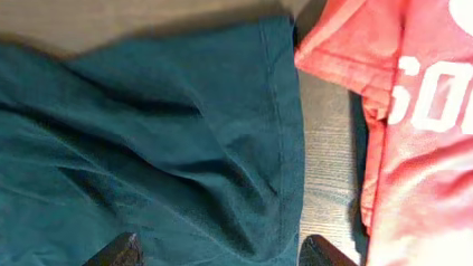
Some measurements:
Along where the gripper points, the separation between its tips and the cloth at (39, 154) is 26.9 centimeters.
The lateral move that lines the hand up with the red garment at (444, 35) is 15.7 centimeters right.
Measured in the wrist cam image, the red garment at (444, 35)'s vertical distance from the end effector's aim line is 2.0 centimeters up.
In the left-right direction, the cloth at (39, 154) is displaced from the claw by 19.7 centimeters left.
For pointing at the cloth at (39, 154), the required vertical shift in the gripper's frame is down.
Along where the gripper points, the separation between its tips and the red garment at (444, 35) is 18.5 centimeters.
